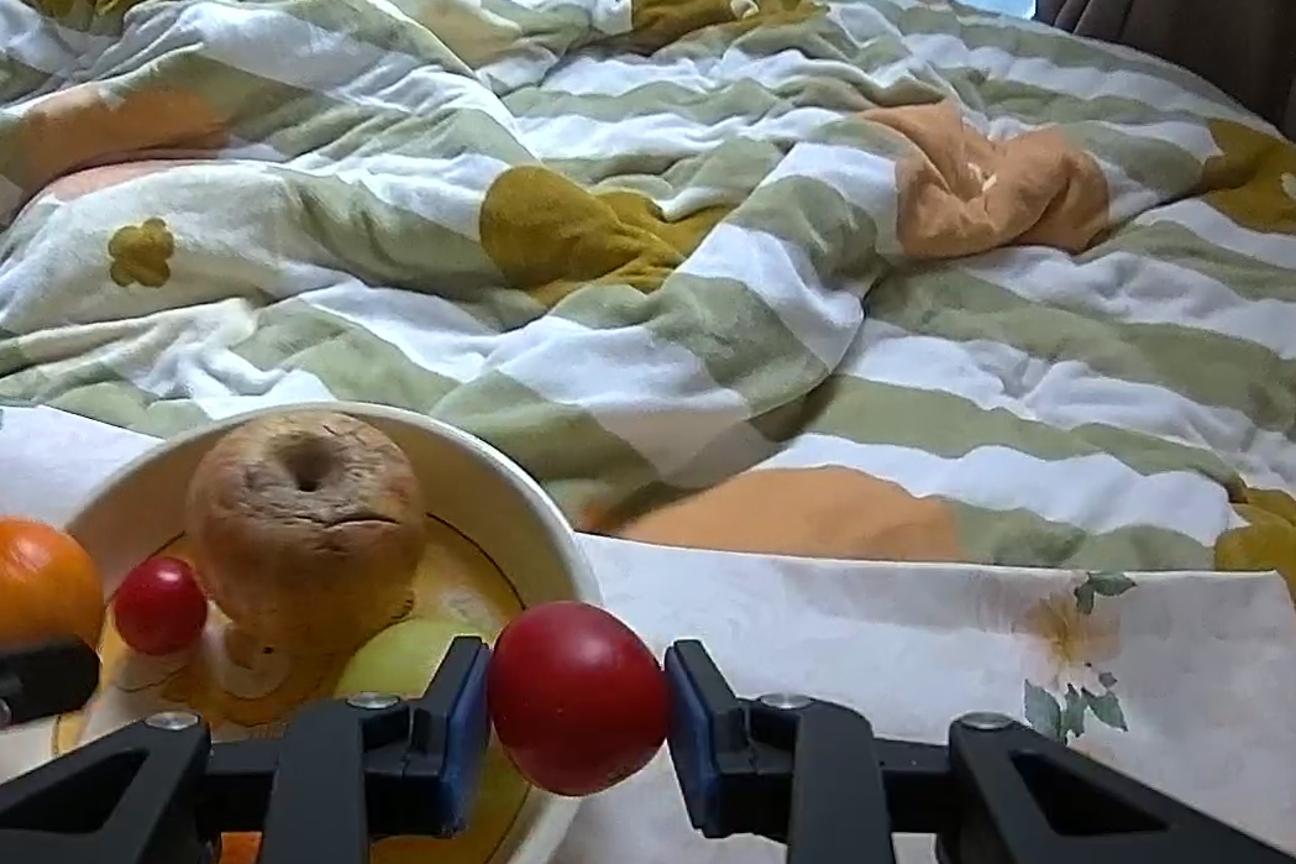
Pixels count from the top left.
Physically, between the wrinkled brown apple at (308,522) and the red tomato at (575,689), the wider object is the wrinkled brown apple.
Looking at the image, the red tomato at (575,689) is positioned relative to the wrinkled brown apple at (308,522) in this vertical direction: down.
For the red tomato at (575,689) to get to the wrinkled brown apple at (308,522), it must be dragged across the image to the left.
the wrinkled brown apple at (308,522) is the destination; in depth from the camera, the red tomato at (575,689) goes farther
